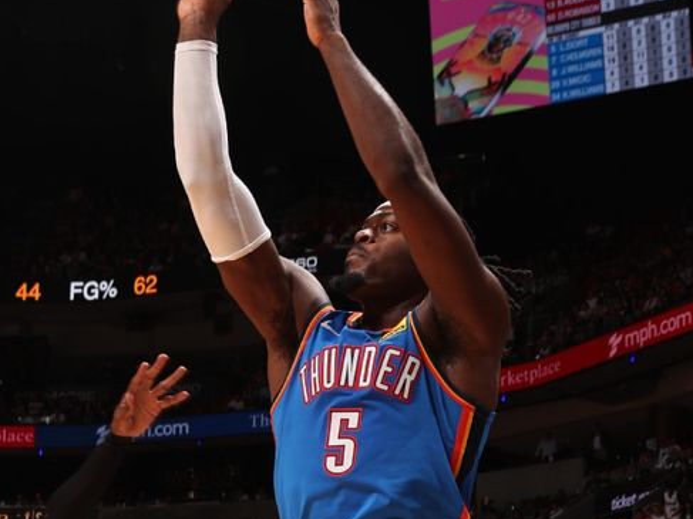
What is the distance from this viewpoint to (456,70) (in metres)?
21.8

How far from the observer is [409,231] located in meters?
3.19

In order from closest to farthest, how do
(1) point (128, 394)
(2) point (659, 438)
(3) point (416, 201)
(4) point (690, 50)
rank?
(3) point (416, 201) → (1) point (128, 394) → (4) point (690, 50) → (2) point (659, 438)

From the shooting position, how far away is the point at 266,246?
3543 millimetres

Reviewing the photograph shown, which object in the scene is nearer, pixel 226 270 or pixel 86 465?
pixel 226 270

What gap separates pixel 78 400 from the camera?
29.6 metres

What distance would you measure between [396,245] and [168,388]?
1.21 metres

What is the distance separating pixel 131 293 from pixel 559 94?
10.9 metres

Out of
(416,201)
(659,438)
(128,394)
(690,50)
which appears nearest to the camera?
(416,201)

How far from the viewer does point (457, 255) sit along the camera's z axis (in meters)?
3.19

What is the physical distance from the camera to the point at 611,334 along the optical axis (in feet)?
75.2

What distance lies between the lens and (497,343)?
10.8 ft

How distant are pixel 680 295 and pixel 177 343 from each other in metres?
12.8

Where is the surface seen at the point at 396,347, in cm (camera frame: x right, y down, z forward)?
(11, 20, 335)

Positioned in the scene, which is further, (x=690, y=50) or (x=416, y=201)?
(x=690, y=50)

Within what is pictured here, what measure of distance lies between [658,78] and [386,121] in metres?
17.9

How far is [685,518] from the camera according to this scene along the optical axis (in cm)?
1890

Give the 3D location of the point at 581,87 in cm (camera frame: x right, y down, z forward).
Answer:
(327, -240, 2111)

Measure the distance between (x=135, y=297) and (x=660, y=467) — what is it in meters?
11.5

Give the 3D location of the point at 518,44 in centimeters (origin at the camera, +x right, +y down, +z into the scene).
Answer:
(244, -304, 2146)

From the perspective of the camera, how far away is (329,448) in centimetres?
326

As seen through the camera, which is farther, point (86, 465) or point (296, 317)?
point (86, 465)

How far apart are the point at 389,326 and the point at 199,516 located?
1042 inches
